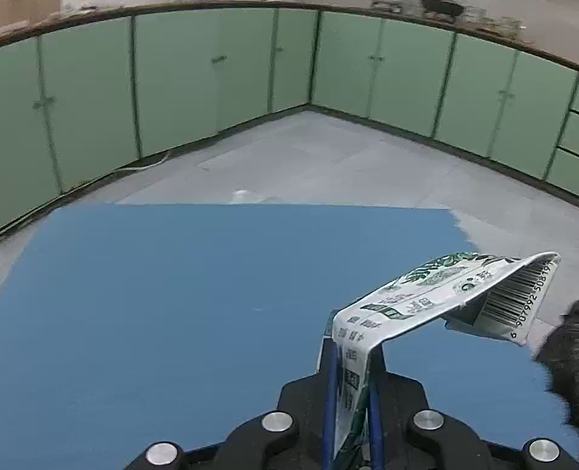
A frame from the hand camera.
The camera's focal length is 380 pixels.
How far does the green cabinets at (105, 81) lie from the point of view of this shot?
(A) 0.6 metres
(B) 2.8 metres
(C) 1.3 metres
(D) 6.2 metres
C

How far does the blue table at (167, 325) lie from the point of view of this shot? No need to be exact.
0.3 metres

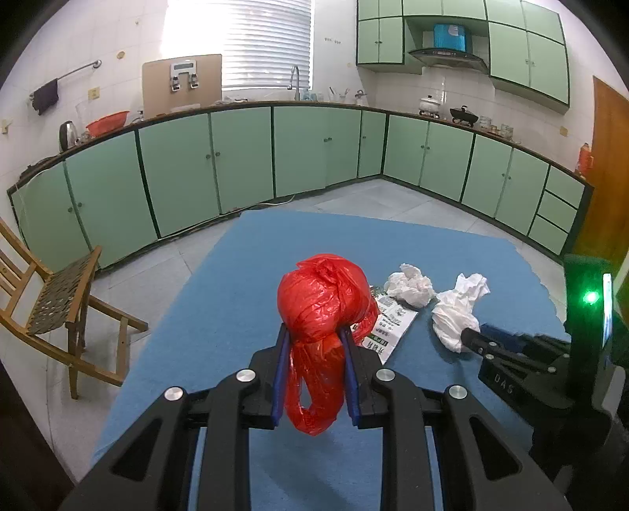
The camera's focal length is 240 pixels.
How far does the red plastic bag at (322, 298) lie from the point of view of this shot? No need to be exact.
0.1 metres

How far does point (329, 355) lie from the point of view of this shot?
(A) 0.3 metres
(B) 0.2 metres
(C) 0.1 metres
C

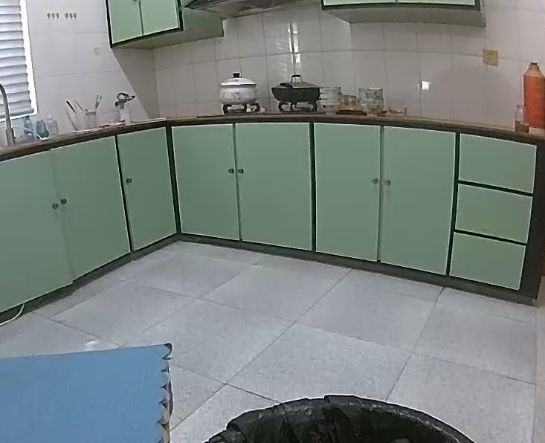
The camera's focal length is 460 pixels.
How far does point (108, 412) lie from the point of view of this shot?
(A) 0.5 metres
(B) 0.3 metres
A

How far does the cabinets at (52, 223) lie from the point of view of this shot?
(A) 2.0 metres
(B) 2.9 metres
A

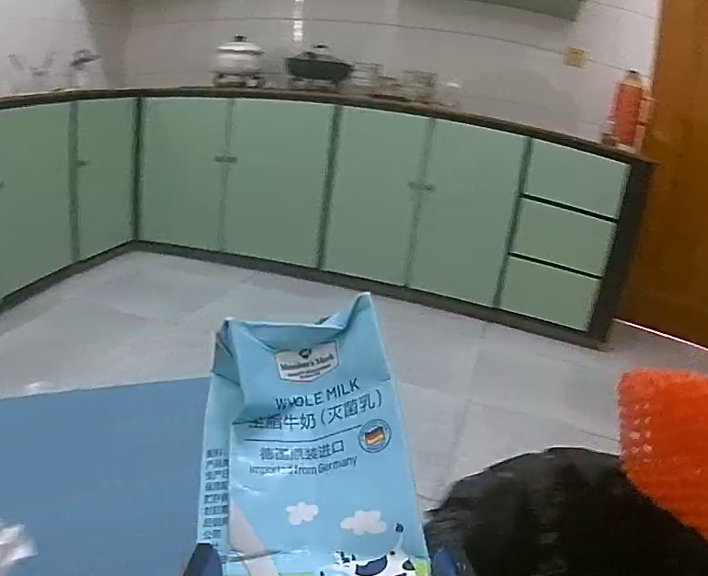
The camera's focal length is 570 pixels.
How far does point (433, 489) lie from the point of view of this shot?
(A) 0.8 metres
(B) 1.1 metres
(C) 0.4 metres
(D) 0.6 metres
B

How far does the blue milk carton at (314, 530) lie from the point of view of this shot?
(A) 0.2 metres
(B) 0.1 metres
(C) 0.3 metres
B

